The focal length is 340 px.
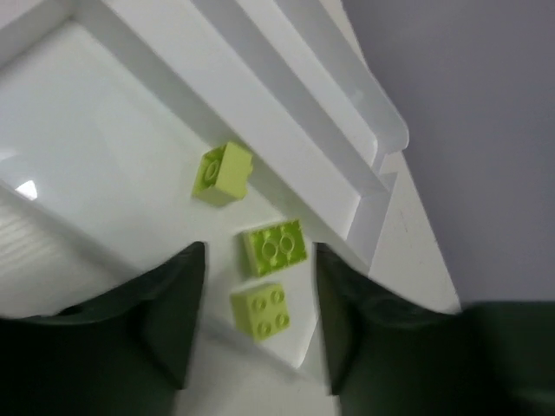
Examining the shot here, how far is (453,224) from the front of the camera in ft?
1.555

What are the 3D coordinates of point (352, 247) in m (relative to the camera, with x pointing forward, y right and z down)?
(0.300, 0.072, 0.032)

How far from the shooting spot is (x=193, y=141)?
0.225 meters

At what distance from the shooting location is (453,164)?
1.436ft

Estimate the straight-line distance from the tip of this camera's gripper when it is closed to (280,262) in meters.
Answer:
0.084

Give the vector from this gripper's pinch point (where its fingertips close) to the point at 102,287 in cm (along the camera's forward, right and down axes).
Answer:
(3.0, -8.4, 2.4)

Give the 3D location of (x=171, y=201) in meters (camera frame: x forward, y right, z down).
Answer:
(0.210, -0.061, -0.006)

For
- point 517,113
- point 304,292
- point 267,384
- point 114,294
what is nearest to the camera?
point 114,294

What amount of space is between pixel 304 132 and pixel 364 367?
9.93 inches

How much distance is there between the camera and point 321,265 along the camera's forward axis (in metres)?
0.126

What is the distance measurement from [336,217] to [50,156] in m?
0.224

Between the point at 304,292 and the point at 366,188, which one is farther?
the point at 366,188

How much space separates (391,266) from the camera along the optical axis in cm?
36.1

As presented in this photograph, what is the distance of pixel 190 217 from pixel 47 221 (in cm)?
7.8

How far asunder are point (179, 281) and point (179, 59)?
173 millimetres

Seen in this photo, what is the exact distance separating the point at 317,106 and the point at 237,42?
0.078 meters

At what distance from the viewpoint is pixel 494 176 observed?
16.32 inches

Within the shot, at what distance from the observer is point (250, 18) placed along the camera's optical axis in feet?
0.767

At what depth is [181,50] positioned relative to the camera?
22.9cm

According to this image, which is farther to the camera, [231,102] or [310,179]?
[310,179]

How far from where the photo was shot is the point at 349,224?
321mm

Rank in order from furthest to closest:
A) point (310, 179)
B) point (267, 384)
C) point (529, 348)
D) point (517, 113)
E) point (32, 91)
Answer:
point (517, 113) > point (310, 179) > point (267, 384) > point (32, 91) > point (529, 348)

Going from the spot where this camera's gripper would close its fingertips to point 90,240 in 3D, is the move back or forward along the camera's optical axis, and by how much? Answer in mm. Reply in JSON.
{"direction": "forward", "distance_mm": 28}

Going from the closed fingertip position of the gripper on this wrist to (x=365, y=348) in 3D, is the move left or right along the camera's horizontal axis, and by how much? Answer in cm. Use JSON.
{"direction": "right", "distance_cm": 2.4}

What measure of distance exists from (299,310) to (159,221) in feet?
0.426

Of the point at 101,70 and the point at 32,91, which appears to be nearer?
the point at 32,91

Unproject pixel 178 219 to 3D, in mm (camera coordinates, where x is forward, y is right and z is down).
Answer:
(211, -57, 5)
